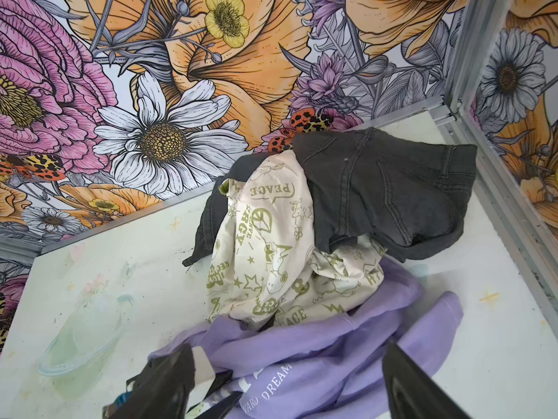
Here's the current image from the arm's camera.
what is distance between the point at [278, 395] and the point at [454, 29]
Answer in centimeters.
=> 54.7 cm
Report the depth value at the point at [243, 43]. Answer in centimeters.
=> 36.1 cm
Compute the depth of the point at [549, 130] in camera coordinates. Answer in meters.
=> 0.301 m
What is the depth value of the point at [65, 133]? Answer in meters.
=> 0.450 m
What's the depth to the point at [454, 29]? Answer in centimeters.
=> 37.7 cm
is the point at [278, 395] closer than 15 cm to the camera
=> no
